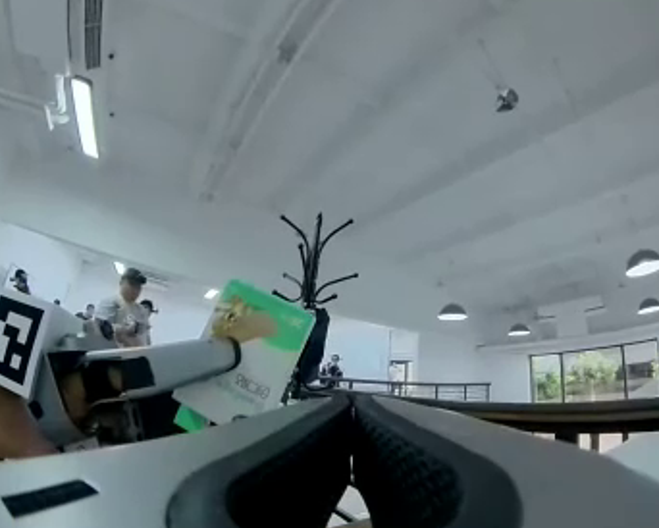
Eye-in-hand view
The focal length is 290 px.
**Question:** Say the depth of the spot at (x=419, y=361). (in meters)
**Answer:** Roughly 6.866 meters from the viewpoint.

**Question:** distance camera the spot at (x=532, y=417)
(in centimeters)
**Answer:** 62.1 centimeters from the camera.

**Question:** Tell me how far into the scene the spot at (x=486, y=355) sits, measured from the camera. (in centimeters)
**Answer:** 736.4 centimeters, roughly.

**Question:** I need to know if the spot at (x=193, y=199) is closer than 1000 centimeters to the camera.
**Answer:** yes

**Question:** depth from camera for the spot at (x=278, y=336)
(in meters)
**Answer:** Close to 0.225 meters.

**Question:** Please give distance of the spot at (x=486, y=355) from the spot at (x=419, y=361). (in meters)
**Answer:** Just about 2.228 meters.

